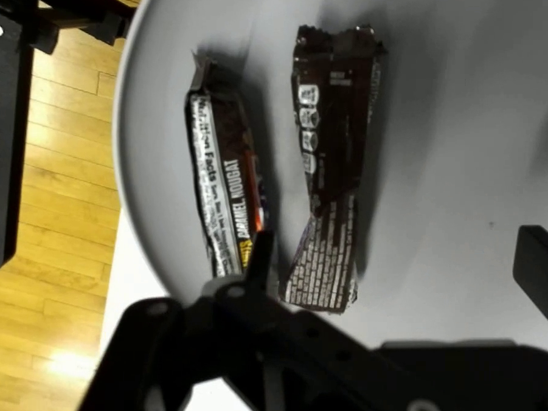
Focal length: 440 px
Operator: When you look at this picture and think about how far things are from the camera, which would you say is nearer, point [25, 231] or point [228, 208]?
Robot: point [228, 208]
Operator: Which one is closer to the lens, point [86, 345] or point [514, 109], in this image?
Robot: point [514, 109]
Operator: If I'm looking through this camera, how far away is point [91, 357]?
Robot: 1507 mm
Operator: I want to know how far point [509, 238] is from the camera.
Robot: 204 mm
